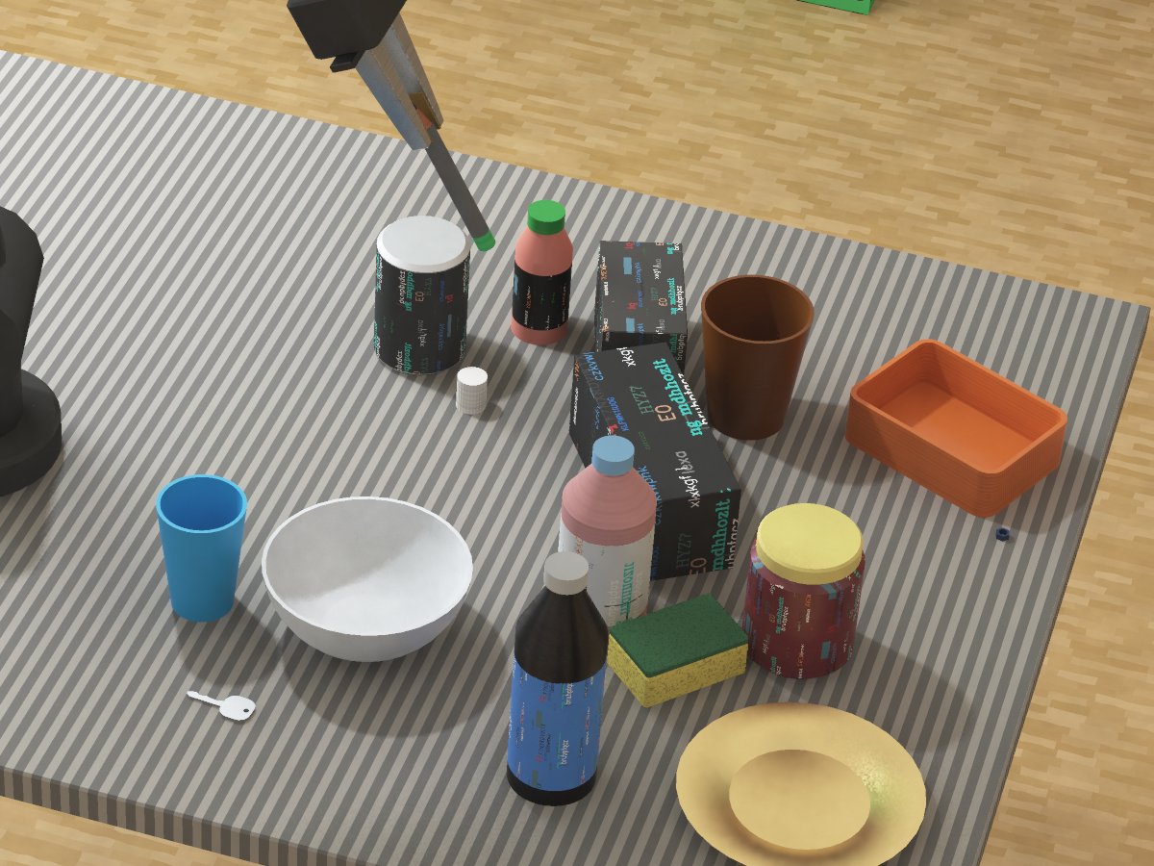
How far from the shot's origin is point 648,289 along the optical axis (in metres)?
3.007

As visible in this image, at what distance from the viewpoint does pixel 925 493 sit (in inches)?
116.15

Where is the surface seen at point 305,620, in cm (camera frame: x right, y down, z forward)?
(-19.4, 13.4, 270.5)

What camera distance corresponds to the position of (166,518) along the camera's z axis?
2765 mm

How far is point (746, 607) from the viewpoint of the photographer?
2.770 m

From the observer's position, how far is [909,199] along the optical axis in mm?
4498

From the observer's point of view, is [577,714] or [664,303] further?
[664,303]

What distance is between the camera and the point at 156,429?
2.957m

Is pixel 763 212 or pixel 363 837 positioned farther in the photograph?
pixel 763 212

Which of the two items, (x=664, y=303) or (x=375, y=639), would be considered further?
(x=664, y=303)

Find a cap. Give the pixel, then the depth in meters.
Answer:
(471,390), 2.979 meters

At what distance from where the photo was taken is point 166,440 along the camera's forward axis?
2.948 meters

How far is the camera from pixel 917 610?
111.90 inches

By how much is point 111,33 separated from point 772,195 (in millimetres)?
857

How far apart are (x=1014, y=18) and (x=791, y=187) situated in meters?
0.496

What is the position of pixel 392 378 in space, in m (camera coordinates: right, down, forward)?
(-0.147, -0.043, 3.024)

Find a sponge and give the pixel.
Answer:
(677, 649)

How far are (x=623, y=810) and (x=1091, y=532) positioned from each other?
1.482 meters

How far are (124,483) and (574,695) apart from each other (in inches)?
19.11
